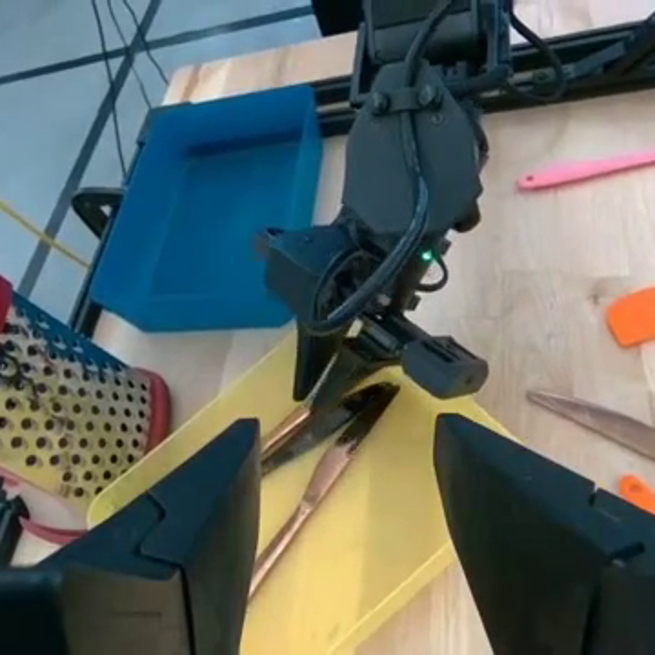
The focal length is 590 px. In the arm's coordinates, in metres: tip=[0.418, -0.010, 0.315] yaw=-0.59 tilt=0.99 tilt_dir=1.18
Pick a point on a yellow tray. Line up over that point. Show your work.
Yellow tray: at (370, 552)
Spot straight below the gripper: (455, 653)
Error right in the picture ≈ -0.048 m
Error up in the picture ≈ 0.064 m
Picture right, in the arm's axes = (cos(yaw), sin(yaw)) = (cos(-0.59), sin(-0.59)) = (0.831, -0.556)
Picture up, in the arm's axes = (-sin(yaw), cos(yaw)) = (0.556, 0.831)
Move = error right × picture right + error up × picture up = -0.048 × (0.831, -0.556) + 0.064 × (0.556, 0.831) = (-0.004, 0.080) m
New position = tip + move = (0.418, -0.010) + (-0.004, 0.080) = (0.414, 0.070) m
Distance to move = √((-0.004)² + 0.080²) = 0.080 m
Lined up to begin with (within 0.02 m)? 0.080 ≥ 0.02, so no
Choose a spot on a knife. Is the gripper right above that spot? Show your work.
Knife: at (604, 421)
Spot straight below the gripper: (455, 653)
Error right in the picture ≈ 0.121 m
Error up in the picture ≈ 0.135 m
Picture right, in the arm's axes = (cos(yaw), sin(yaw)) = (cos(-0.59), sin(-0.59)) = (0.831, -0.556)
Picture up, in the arm's axes = (-sin(yaw), cos(yaw)) = (0.556, 0.831)
Move = error right × picture right + error up × picture up = 0.121 × (0.831, -0.556) + 0.135 × (0.556, 0.831) = (0.176, 0.045) m
New position = tip + move = (0.418, -0.010) + (0.176, 0.045) = (0.594, 0.035) m
Distance to move = √(0.176² + 0.045²) = 0.182 m
Lined up (within 0.02 m)? 0.182 ≥ 0.02, so no
